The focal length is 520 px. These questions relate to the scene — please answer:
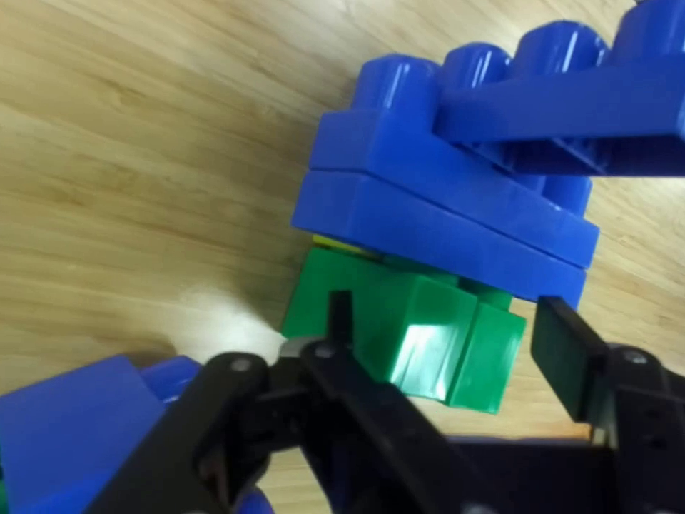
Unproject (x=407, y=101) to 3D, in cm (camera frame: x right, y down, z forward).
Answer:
(1.9, -4.6, 15.6)

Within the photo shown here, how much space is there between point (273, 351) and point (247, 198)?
61 millimetres

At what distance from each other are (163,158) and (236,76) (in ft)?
0.124

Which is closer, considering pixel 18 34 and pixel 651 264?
pixel 18 34

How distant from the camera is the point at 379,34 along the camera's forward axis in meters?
0.210

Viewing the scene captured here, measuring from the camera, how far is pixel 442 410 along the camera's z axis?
0.272m

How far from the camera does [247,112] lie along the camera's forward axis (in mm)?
183

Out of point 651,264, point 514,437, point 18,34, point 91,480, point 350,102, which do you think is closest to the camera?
point 91,480

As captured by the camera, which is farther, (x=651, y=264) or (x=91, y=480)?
(x=651, y=264)

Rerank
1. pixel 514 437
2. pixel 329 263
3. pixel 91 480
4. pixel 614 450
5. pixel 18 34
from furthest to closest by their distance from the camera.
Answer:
pixel 514 437
pixel 329 263
pixel 18 34
pixel 91 480
pixel 614 450

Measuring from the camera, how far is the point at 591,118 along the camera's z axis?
0.122 m

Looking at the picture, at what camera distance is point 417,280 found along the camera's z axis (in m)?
0.154

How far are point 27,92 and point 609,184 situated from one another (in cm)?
32.0

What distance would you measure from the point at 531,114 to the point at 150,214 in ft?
0.389

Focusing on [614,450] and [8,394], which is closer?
[614,450]

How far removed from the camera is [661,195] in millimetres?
381

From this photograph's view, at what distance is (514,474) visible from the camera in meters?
0.087

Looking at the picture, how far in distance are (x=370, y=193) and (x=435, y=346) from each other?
5.3cm

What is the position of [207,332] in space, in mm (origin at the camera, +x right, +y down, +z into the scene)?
(-48, 27, 188)

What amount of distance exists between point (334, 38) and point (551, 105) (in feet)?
0.319

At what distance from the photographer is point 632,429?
9.0cm

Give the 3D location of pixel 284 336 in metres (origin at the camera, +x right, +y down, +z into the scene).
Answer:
(-0.022, 0.030, 0.197)

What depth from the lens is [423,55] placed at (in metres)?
0.225
